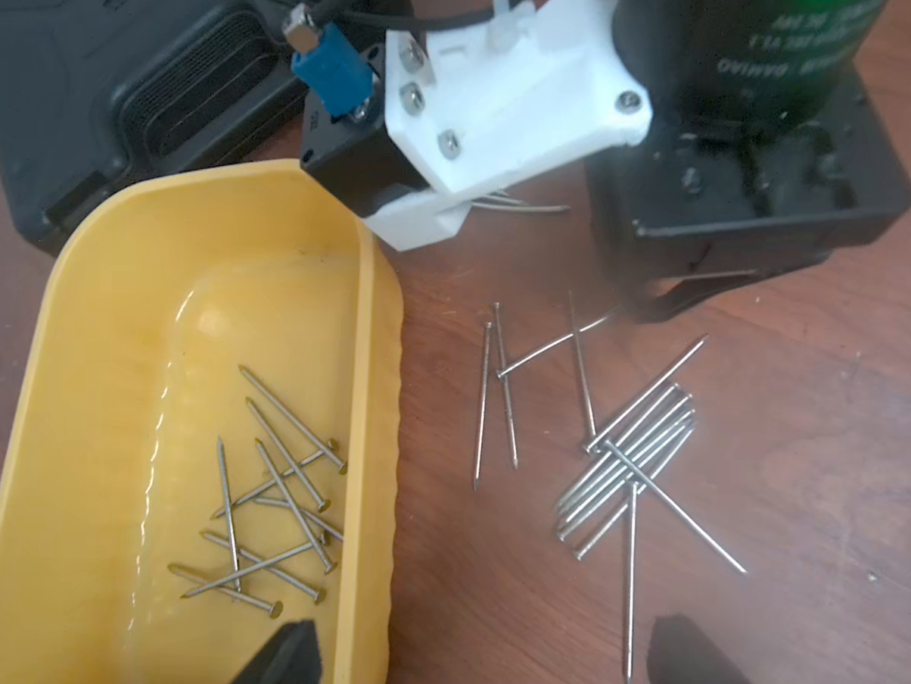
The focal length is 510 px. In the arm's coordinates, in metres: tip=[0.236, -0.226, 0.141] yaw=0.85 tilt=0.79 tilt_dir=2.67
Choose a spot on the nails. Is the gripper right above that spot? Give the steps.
Nails: at (627, 460)
Where the gripper would land: (561, 561)
Error right in the image ≈ 0.030 m
Error up in the image ≈ 0.038 m
Image right, in the arm's axes = (cos(yaw), sin(yaw)) = (cos(0.85), sin(0.85)) = (0.660, 0.751)
Image up, in the arm's axes = (-sin(yaw), cos(yaw)) = (-0.751, 0.660)
Move = error right × image right + error up × image up = 0.030 × (0.660, 0.751) + 0.038 × (-0.751, 0.660) = (-0.009, 0.048) m
New position = tip + move = (0.236, -0.226) + (-0.009, 0.048) = (0.227, -0.178) m
Distance to move = √((-0.009)² + 0.048²) = 0.049 m
Lined up (within 0.02 m)? 0.049 ≥ 0.02, so no
